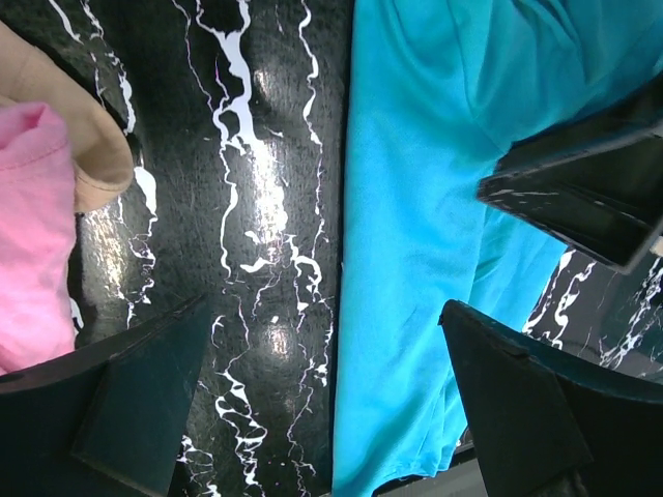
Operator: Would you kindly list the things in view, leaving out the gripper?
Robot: There is a blue cloth, a pink cloth and a tan cloth on a black surface with white marbling.
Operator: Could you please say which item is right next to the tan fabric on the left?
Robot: The pink cloth
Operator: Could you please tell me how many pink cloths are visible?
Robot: One pink cloth
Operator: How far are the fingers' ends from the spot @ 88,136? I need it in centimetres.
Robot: about 13.0 cm
